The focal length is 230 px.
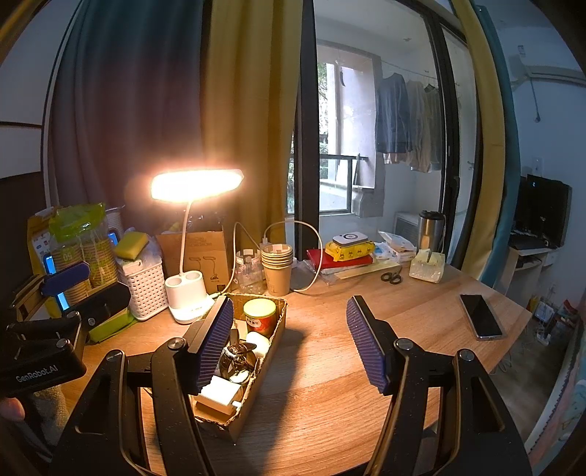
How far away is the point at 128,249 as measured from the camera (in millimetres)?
365

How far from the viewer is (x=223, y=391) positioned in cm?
24.2

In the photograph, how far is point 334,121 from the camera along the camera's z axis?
2.444 m

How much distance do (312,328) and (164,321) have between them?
0.322 m

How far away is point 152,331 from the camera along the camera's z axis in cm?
38.4

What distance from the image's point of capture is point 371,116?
2034 millimetres

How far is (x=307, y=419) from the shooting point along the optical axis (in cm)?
23.2

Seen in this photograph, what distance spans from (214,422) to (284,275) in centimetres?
37.3

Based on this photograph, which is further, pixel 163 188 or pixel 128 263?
pixel 128 263

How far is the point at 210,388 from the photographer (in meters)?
0.246

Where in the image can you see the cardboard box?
(253,370)

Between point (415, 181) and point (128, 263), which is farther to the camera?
point (415, 181)

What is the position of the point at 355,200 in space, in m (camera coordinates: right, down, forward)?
(0.745, -0.443, 2.454)

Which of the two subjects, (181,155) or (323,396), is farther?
(181,155)

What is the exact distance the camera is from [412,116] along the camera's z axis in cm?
129.3

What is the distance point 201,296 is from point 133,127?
1.562 ft

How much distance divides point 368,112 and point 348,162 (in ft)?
2.060

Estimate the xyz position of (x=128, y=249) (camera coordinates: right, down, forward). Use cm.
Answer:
(-31.9, 1.9, 36.5)
